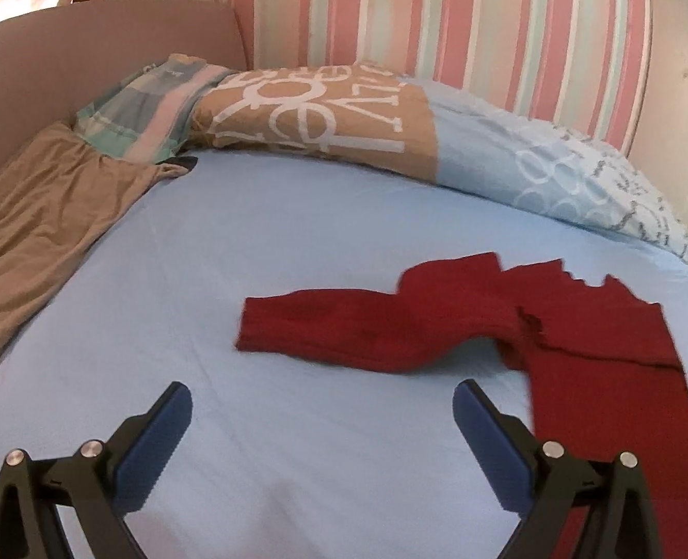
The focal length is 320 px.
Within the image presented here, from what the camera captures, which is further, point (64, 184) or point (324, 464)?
point (64, 184)

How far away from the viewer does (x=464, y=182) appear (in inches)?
24.64

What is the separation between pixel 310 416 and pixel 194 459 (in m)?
0.106

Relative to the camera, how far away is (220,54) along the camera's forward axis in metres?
1.081

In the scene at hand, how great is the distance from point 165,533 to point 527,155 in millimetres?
847

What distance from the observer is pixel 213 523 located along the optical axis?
169mm

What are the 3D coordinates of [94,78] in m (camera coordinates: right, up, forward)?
(-0.669, 0.569, 0.535)

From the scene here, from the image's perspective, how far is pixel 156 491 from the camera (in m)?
0.176

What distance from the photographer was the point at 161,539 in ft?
0.479

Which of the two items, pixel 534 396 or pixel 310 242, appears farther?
pixel 310 242

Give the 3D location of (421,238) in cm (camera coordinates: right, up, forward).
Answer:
(12.2, 6.5, 48.6)

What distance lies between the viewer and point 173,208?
493 mm

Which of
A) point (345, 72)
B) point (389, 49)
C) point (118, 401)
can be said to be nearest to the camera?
point (118, 401)

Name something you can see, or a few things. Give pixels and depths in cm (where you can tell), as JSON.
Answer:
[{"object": "brown headboard", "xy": [62, 64]}, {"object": "sleeve", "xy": [346, 332], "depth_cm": 32.0}, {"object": "tan cloth", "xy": [5, 255]}, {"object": "sweater", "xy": [604, 389]}]

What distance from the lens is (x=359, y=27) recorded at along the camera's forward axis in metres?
1.161

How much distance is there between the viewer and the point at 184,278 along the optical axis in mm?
366

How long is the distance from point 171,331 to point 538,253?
58.5 cm

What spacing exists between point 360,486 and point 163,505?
0.516 ft
